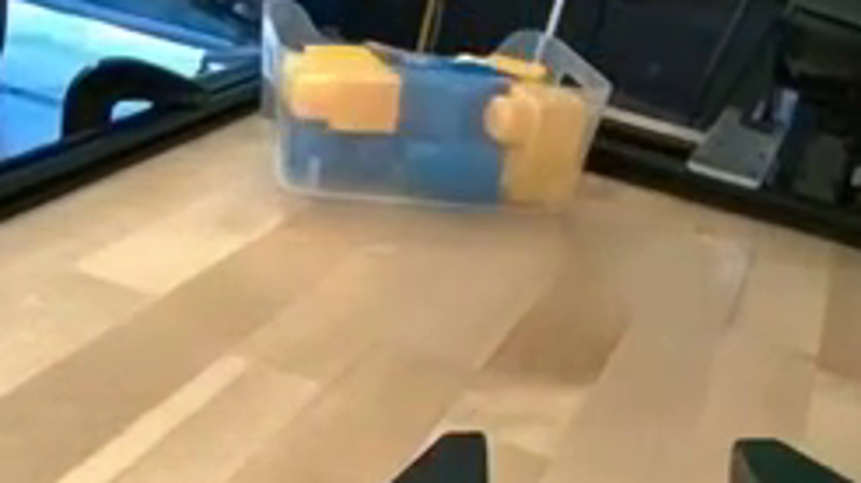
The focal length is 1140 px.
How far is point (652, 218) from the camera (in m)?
0.713
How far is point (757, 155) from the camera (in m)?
0.795
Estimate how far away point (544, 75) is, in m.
0.671
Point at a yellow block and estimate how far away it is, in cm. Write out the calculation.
Pixel: (341, 85)
Edge pixels: (285, 89), (397, 89)
Size in pixels = 397 - 285 = 112 px
Real size ≈ 6.1 cm
Distance from the camera = focal length × real size / size in pixels = 1140 × 6.1 / 112 = 62.1 cm
